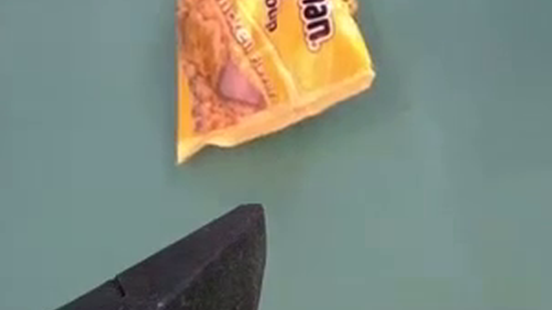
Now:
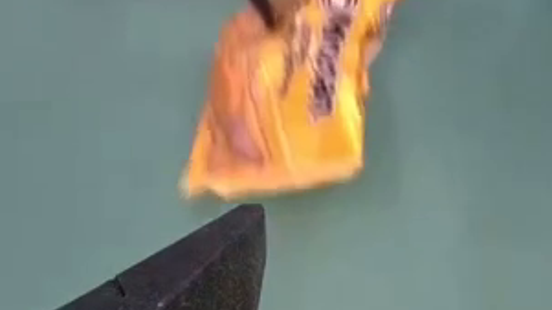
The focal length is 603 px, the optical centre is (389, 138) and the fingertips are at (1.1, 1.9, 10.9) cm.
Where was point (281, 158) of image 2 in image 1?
[285, 94]
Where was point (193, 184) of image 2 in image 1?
[184, 144]
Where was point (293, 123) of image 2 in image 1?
[292, 54]
